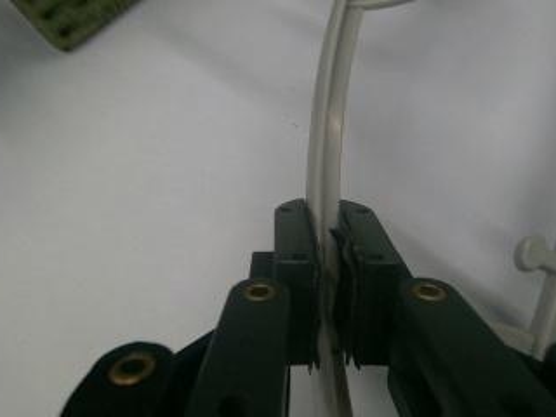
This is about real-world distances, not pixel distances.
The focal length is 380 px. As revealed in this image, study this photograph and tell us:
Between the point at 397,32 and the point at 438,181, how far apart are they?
0.084 metres

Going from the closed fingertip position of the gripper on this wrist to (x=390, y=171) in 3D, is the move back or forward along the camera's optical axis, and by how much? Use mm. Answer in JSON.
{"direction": "forward", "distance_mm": 35}

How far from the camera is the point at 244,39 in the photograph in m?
0.204

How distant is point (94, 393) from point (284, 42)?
7.24 inches

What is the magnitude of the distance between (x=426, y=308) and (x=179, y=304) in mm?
105

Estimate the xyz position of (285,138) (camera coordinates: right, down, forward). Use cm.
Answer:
(0.4, -3.1, 16.7)

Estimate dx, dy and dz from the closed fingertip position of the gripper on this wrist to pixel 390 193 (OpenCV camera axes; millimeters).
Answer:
(31, -12, 31)

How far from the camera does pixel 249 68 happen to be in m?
0.193

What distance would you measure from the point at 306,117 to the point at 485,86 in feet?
0.248

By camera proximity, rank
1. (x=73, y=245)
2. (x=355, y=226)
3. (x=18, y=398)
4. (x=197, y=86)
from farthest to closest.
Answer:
(x=197, y=86) > (x=73, y=245) > (x=18, y=398) > (x=355, y=226)

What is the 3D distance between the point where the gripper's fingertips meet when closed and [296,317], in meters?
0.042

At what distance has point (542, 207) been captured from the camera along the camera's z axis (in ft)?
0.417

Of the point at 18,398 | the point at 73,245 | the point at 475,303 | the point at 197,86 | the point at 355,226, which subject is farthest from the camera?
the point at 197,86

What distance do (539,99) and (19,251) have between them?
0.763ft

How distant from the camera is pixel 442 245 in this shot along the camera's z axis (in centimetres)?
13.0

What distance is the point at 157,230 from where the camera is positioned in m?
0.162

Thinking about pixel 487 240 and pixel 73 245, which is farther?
pixel 73 245

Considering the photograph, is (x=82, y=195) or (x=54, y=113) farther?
(x=54, y=113)

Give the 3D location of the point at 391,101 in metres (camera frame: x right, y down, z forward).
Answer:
(0.049, -0.046, 0.162)

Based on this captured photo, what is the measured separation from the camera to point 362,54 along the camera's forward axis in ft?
0.585

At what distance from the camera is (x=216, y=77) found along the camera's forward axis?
0.196m

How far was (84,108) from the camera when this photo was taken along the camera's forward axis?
0.689 feet

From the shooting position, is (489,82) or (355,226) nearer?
(355,226)

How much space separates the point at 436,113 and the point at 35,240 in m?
0.187

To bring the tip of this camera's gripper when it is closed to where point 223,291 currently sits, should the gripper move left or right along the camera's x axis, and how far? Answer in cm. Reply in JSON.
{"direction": "left", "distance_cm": 3.2}

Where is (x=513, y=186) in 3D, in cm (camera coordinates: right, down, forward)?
(8.5, -0.8, 13.3)

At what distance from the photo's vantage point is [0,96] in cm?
23.4
